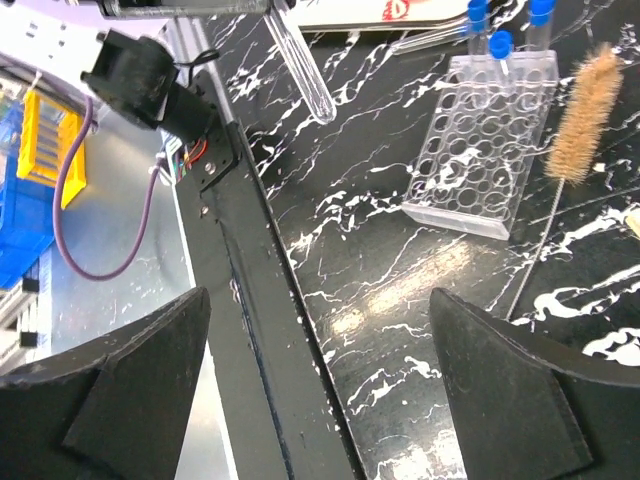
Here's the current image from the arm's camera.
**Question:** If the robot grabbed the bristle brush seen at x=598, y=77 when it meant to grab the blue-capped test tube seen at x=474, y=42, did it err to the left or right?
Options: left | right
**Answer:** right

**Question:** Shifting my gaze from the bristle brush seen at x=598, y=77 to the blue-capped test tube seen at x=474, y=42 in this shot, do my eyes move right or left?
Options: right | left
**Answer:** left

